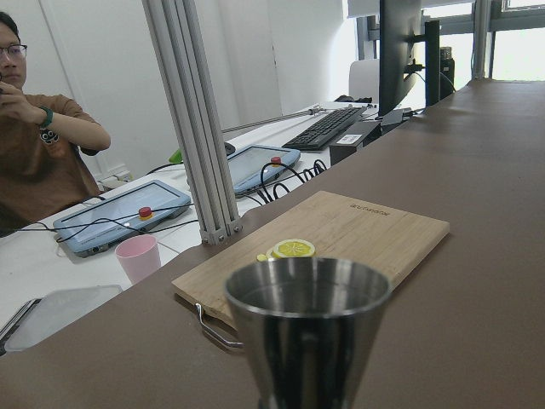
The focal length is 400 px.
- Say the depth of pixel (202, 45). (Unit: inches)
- Its depth is about 21.2 inches.
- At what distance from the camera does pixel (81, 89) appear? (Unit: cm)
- That's 222.8 centimeters.
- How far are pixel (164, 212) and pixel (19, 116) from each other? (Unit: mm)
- Looks like 616 millimeters.
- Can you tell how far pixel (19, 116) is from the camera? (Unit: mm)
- Around 1176 millimeters.
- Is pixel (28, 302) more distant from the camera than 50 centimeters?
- yes
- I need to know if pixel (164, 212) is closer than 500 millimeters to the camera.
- no
